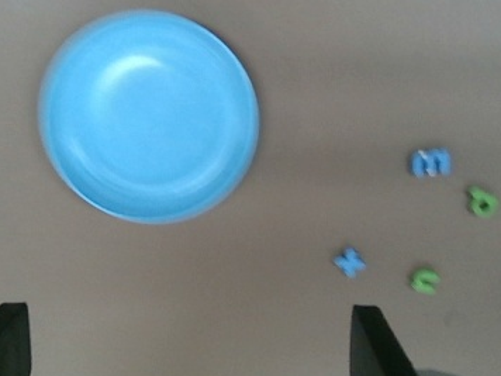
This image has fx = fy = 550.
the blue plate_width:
205 millimeters
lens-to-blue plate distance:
530 millimeters
